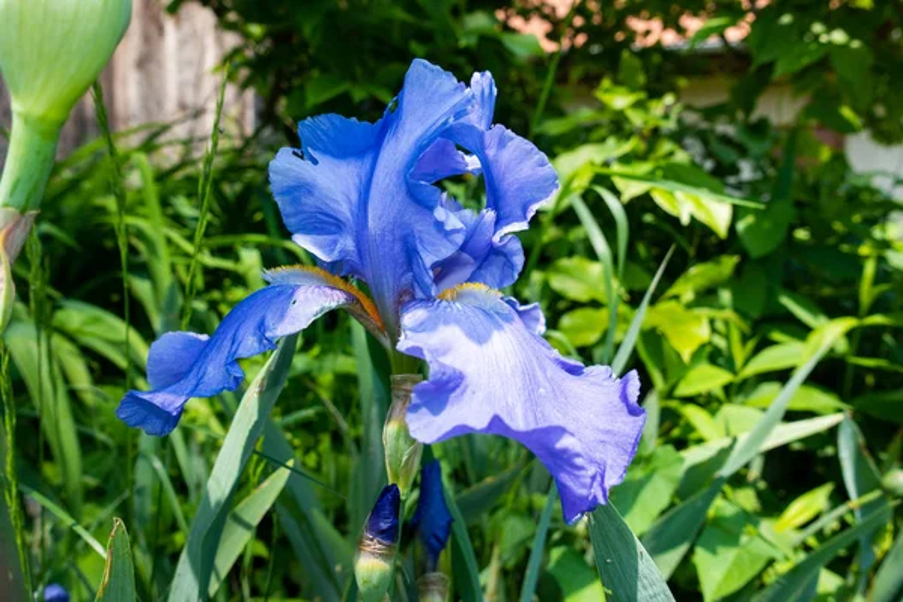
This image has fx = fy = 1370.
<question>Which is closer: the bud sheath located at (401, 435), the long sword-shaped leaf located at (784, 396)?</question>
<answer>The bud sheath.</answer>
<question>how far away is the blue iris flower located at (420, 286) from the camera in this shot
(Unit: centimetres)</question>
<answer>Approx. 37.7 cm.</answer>
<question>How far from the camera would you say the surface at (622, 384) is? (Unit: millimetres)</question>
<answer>Approx. 347 mm.</answer>
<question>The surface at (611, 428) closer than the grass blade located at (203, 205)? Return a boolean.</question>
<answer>True</answer>
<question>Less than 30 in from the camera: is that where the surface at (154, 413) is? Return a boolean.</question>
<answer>True</answer>
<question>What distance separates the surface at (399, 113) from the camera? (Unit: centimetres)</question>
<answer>Approx. 37.3 cm.</answer>
